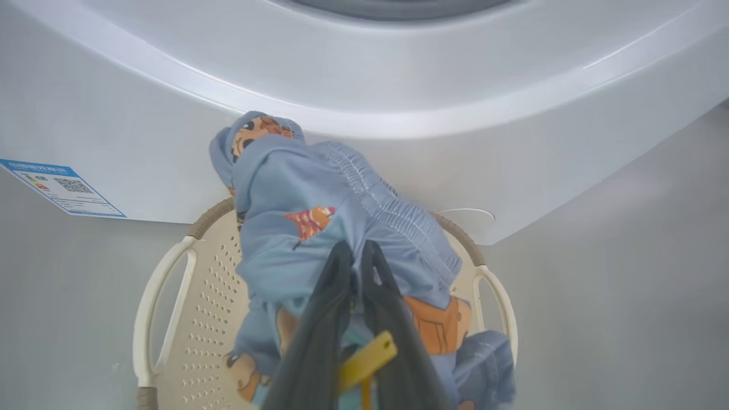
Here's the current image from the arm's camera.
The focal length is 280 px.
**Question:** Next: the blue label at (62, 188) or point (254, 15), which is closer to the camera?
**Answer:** Point (254, 15).

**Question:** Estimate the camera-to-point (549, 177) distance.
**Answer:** 23.1 cm.

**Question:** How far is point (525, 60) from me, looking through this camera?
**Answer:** 15.8 cm.

